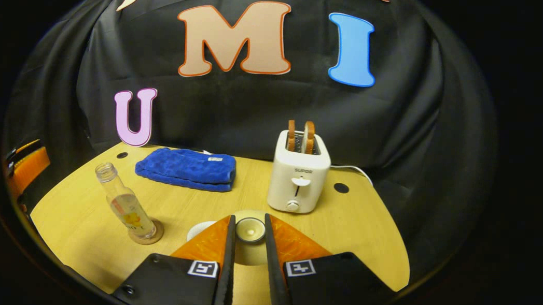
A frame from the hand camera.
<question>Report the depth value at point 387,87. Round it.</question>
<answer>about 41cm</answer>
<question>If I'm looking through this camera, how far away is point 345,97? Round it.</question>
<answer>about 47cm</answer>
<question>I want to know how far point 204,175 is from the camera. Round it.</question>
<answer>about 43cm</answer>
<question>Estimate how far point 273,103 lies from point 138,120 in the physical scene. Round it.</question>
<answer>about 56cm</answer>
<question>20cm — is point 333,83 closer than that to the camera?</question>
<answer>no</answer>
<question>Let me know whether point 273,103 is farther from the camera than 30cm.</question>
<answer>yes</answer>
